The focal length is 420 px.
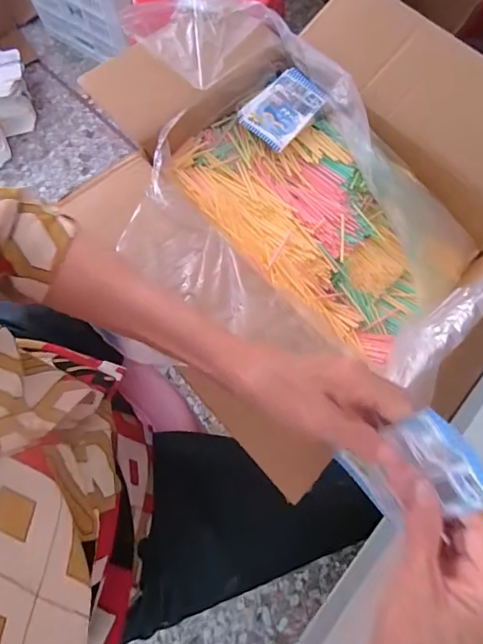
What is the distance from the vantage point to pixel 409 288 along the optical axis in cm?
56.4

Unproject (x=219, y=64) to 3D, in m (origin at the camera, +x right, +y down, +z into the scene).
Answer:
(-0.028, -0.332, 0.491)

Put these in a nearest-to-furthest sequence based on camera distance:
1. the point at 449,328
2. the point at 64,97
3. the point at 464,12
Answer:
the point at 449,328, the point at 464,12, the point at 64,97

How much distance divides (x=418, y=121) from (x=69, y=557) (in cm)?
55.0

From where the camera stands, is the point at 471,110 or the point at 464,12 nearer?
the point at 471,110

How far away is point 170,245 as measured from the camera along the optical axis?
1.469ft

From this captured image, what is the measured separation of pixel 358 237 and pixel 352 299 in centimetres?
8.0

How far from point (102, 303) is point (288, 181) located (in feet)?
1.076

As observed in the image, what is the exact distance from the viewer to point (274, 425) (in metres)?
0.407

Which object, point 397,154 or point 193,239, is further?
point 397,154

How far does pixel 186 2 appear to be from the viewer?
492 mm

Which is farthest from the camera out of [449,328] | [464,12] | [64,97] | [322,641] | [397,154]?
[64,97]

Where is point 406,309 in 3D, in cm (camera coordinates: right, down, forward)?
(22.1, -2.1, 55.8)

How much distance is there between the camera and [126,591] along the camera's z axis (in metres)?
0.425

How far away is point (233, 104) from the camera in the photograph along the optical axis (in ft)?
1.710

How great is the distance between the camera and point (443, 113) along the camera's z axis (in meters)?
0.475

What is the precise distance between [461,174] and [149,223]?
391 mm

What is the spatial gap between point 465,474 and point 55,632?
246 millimetres

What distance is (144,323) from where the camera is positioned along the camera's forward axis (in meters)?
0.317

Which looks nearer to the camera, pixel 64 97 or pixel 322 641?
pixel 322 641

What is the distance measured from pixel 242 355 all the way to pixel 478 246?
1.315 ft

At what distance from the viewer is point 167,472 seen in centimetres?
59.1

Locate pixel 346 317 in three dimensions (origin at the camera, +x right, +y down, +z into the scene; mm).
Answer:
(134, -12, 535)
